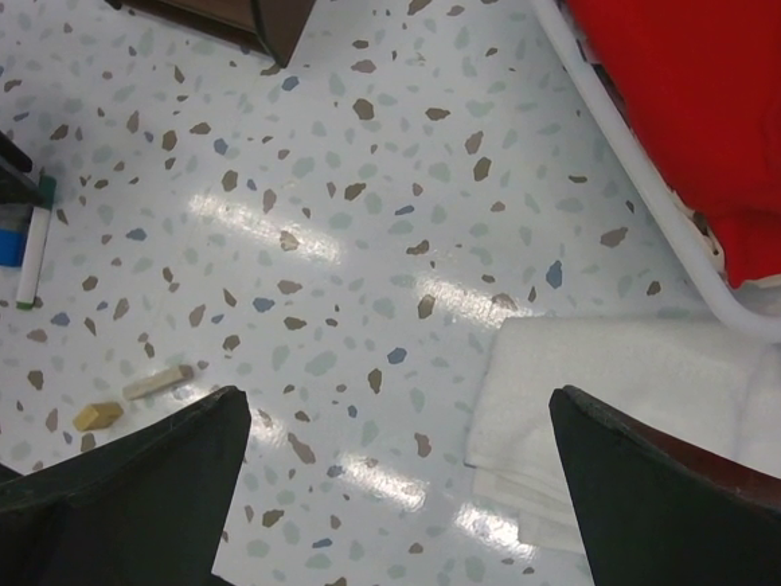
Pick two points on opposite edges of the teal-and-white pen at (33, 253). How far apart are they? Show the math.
Physical span: about 12.3 cm
Edges: (24, 309), (48, 176)
Span in the image = sqrt((48 - 24)^2 + (309 - 176)^2) = 135 px
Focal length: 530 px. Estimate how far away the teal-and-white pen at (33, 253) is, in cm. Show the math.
Depth = focal length * physical span / span in the image = 530 * 12.3 / 135 = 48.3 cm
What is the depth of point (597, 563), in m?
0.116
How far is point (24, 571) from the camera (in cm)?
6.2
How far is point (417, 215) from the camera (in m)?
0.429
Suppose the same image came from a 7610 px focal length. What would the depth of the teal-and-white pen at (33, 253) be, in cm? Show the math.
Depth = focal length * physical span / span in the image = 7610 * 12.3 / 135 = 693.4 cm
